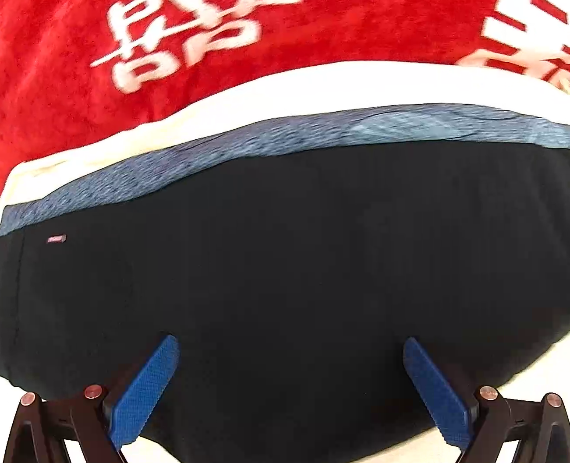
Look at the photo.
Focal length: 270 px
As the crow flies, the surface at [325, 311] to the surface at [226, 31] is 212 mm.
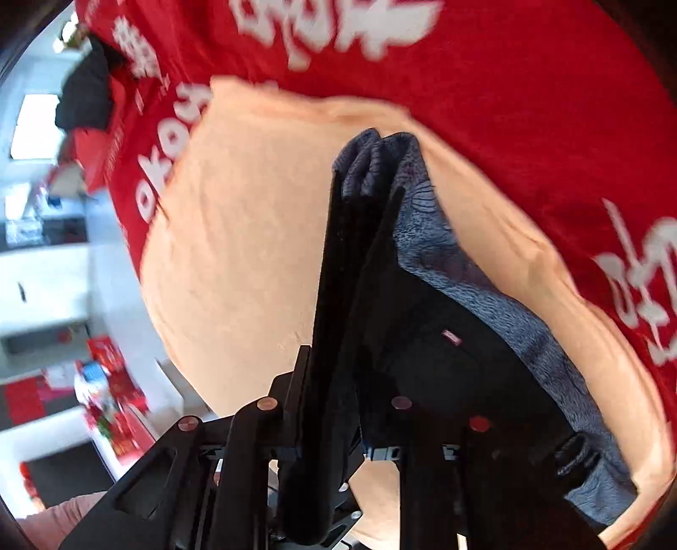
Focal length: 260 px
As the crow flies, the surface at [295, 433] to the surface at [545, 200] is 207 mm.
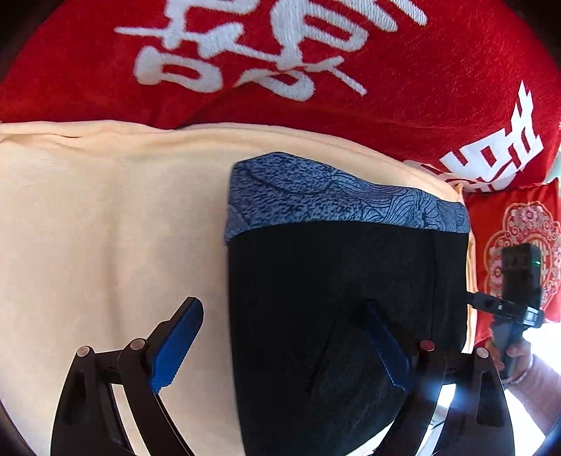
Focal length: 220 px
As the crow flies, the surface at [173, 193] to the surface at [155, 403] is 139 mm.
